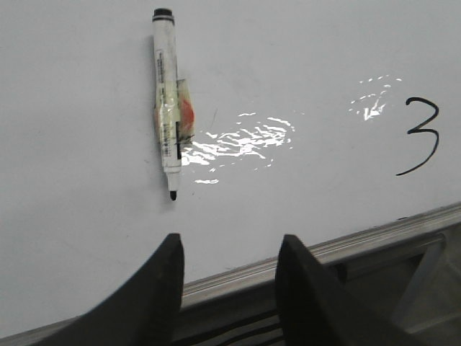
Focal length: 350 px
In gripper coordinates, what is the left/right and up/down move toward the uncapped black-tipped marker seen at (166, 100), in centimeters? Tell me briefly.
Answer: Move the gripper 4.2 centimeters left and 2.3 centimeters up.
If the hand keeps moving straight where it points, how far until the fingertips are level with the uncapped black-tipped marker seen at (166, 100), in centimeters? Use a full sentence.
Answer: The remaining forward travel before the fingers are even with the uncapped black-tipped marker seen at (166, 100) is 14.9 centimeters.
